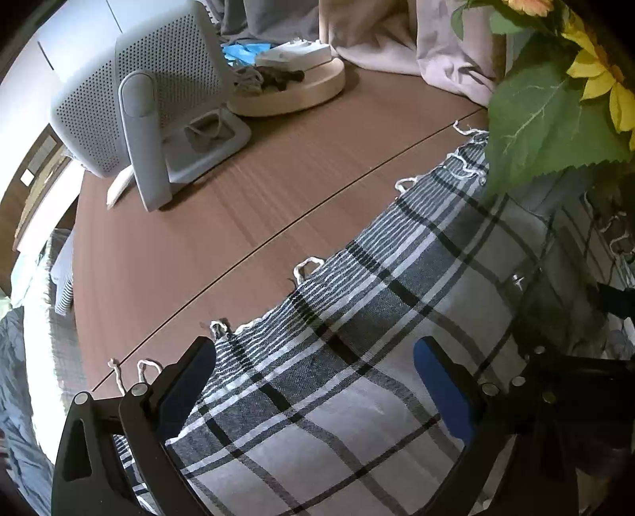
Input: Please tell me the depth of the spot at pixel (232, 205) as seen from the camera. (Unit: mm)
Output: 209 mm
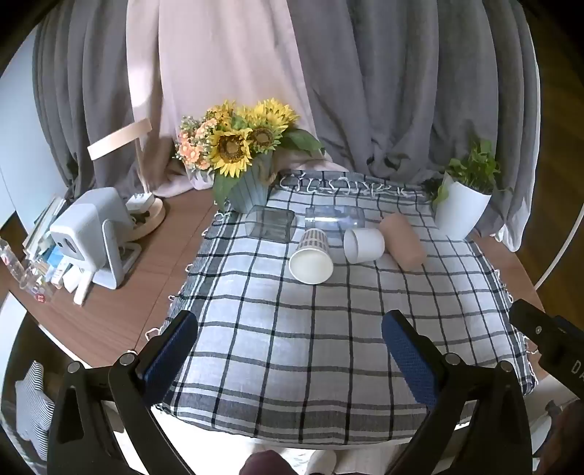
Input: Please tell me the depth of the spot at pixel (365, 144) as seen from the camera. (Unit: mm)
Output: 531 mm
